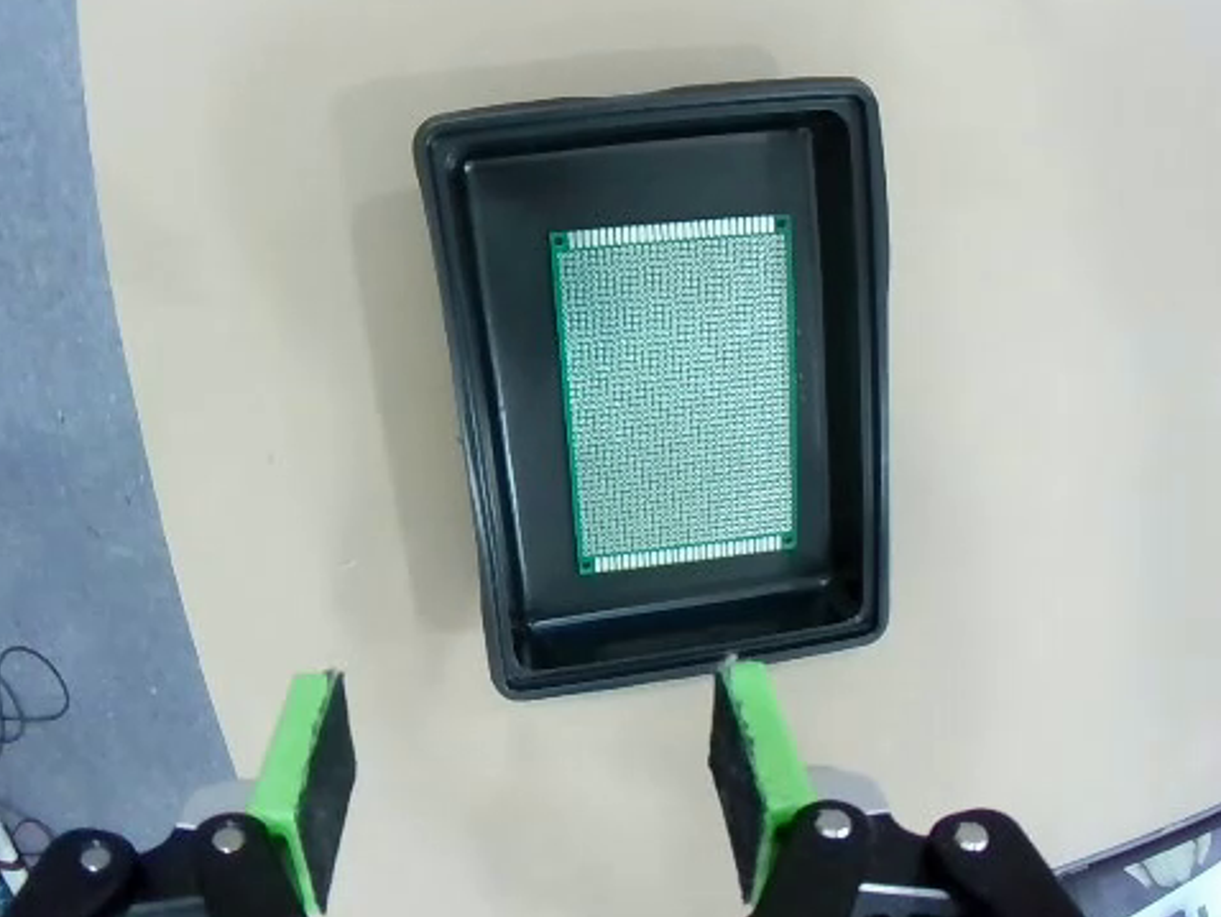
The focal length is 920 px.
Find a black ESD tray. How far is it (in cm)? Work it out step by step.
Position in the image: (476, 443)
Endpoints: (458, 410), (888, 352)
Apparent size = sqrt((888 - 458)**2 + (410 - 352)**2) = 434 px
Real size ~ 13.4 cm
Depth = focal length * real size / apparent size = 920 * 13.4 / 434 = 28.4 cm
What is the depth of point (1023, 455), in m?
0.320
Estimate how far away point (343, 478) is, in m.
0.310
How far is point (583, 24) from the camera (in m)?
0.270
